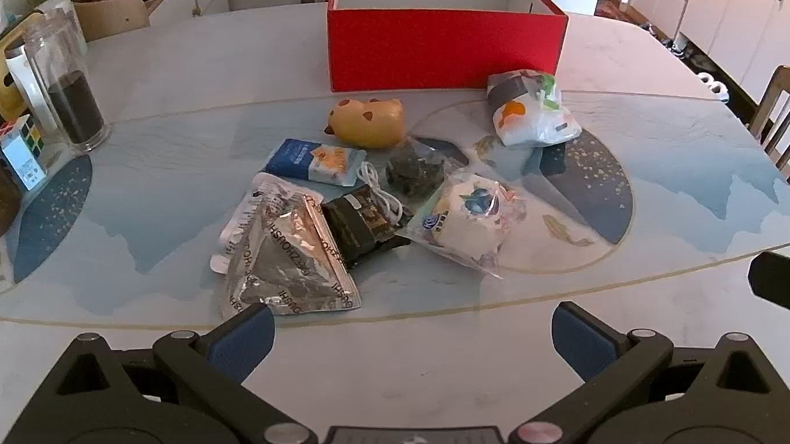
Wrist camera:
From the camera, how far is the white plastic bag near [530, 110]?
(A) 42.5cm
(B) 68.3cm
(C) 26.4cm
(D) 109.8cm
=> A
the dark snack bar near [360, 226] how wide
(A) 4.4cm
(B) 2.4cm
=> A
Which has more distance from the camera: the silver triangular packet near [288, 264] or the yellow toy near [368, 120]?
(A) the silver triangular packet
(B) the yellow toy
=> B
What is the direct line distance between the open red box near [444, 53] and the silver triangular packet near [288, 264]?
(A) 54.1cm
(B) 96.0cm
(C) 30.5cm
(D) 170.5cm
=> C
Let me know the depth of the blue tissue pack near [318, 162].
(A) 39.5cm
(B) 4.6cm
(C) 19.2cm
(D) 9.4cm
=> A
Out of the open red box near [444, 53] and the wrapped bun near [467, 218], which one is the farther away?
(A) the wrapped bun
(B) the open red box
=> B
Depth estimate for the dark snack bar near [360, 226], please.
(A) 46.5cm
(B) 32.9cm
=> B
